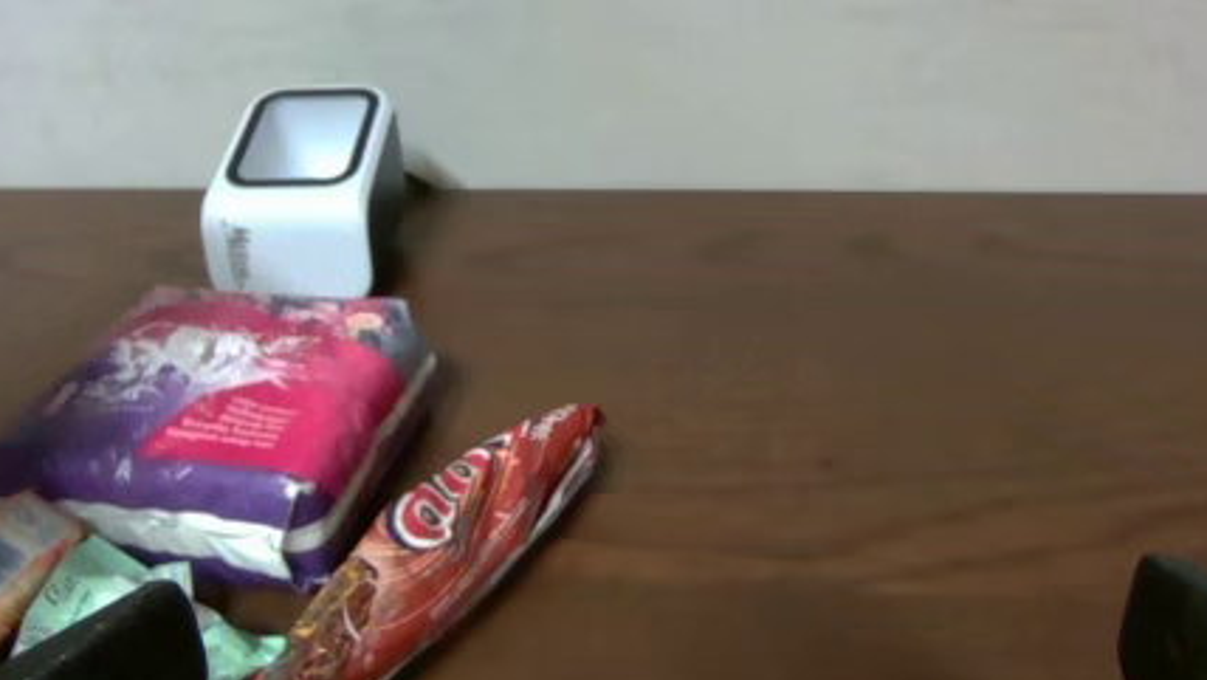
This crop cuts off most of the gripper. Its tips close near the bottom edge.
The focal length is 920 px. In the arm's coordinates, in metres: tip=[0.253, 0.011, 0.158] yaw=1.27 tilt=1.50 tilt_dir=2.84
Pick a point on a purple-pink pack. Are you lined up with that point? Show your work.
Purple-pink pack: at (210, 441)
Spot straight below the gripper: below the picture
Offset right in the picture ≈ -0.147 m
Offset up in the picture ≈ 0.177 m
Picture right, in the arm's axes = (cos(yaw), sin(yaw)) = (cos(1.27), sin(1.27)) = (0.296, 0.955)
Picture up, in the arm's axes = (-sin(yaw), cos(yaw)) = (-0.955, 0.296)
Move = offset right × picture right + offset up × picture up = -0.147 × (0.296, 0.955) + 0.177 × (-0.955, 0.296) = (-0.213, -0.088) m
Target = tip + move = (0.253, 0.011) + (-0.213, -0.088) = (0.040, -0.077) m
Distance to move = √((-0.213)² + (-0.088)²) = 0.230 m
Lined up (within 0.02 m)? 0.230 ≥ 0.02, so no
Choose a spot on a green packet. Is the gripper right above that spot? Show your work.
Green packet: at (97, 574)
Spot straight below the gripper: below the picture
Offset right in the picture ≈ -0.176 m
Offset up in the picture ≈ 0.144 m
Picture right, in the arm's axes = (cos(yaw), sin(yaw)) = (cos(1.27), sin(1.27)) = (0.296, 0.955)
Picture up, in the arm's axes = (-sin(yaw), cos(yaw)) = (-0.955, 0.296)
Move = offset right × picture right + offset up × picture up = -0.176 × (0.296, 0.955) + 0.144 × (-0.955, 0.296) = (-0.190, -0.125) m
Target = tip + move = (0.253, 0.011) + (-0.190, -0.125) = (0.063, -0.114) m
Distance to move = √((-0.190)² + (-0.125)²) = 0.227 m
Lined up (within 0.02 m)? 0.227 ≥ 0.02, so no
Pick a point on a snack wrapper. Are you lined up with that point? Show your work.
Snack wrapper: at (455, 531)
Spot straight below the gripper: below the picture
Offset right in the picture ≈ -0.066 m
Offset up in the picture ≈ 0.163 m
Picture right, in the arm's axes = (cos(yaw), sin(yaw)) = (cos(1.27), sin(1.27)) = (0.296, 0.955)
Picture up, in the arm's axes = (-sin(yaw), cos(yaw)) = (-0.955, 0.296)
Move = offset right × picture right + offset up × picture up = -0.066 × (0.296, 0.955) + 0.163 × (-0.955, 0.296) = (-0.175, -0.015) m
Target = tip + move = (0.253, 0.011) + (-0.175, -0.015) = (0.078, -0.004) m
Distance to move = √((-0.175)² + (-0.015)²) = 0.176 m
Lined up (within 0.02 m)? 0.176 ≥ 0.02, so no
